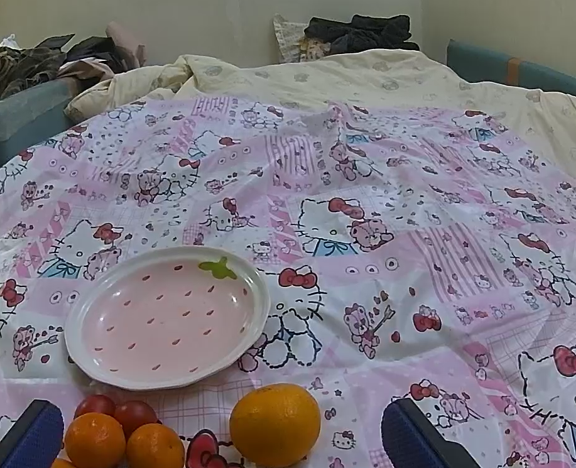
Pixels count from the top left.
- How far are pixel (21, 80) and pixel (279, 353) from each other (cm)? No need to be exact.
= 95
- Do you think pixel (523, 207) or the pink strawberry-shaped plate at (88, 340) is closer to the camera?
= pink strawberry-shaped plate at (88, 340)
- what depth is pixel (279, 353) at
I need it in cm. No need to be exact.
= 31
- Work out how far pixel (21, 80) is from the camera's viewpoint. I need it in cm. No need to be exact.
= 77
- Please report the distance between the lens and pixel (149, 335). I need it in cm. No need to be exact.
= 35
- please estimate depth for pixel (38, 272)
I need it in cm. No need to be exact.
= 39
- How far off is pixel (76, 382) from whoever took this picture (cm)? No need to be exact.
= 28
